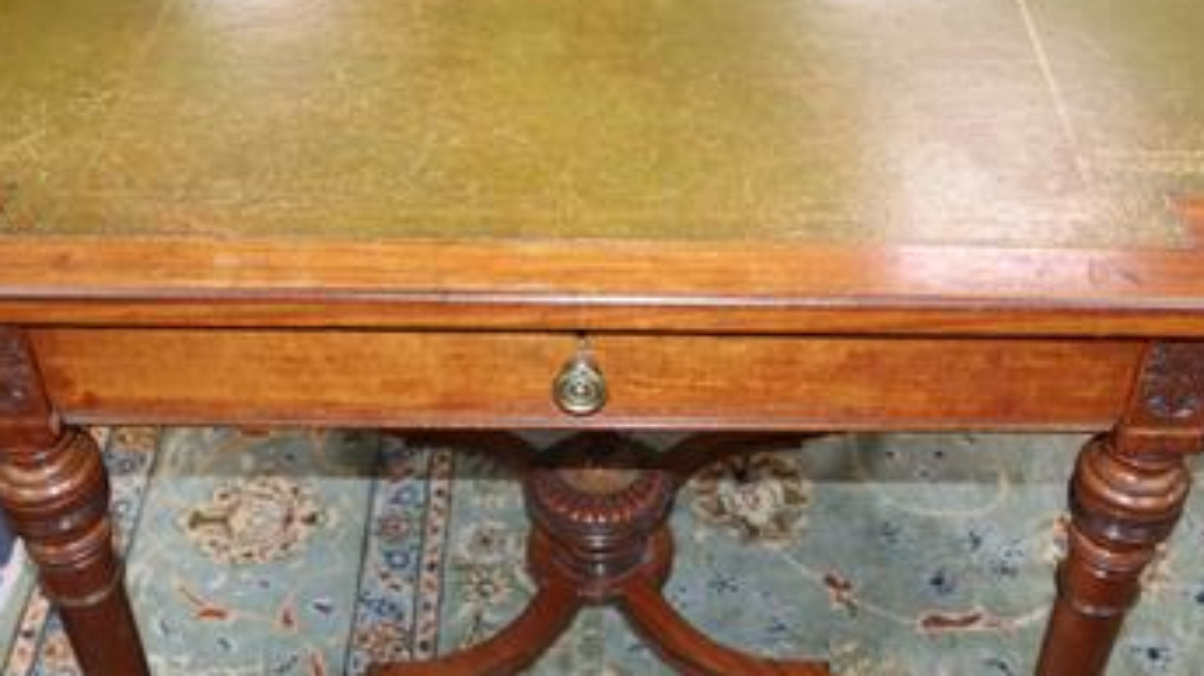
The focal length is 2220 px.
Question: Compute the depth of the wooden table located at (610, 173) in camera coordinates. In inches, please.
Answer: about 51.8 inches

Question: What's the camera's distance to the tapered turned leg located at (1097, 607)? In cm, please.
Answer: about 145.9 centimeters

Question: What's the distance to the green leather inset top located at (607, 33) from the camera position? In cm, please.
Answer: about 145.0 centimeters

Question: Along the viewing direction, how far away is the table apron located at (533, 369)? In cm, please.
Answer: about 131.7 centimeters

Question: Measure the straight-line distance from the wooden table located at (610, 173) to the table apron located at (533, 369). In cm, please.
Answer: about 12.5 centimeters

